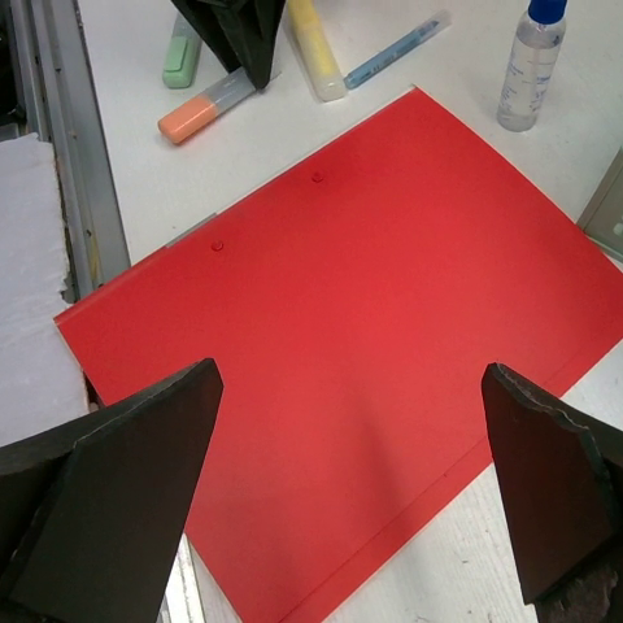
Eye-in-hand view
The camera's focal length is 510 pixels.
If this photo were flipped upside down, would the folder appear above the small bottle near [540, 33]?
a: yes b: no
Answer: a: yes
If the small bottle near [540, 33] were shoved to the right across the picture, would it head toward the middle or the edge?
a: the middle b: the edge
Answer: b: the edge
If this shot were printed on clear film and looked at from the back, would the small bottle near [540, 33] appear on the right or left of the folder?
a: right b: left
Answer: b: left
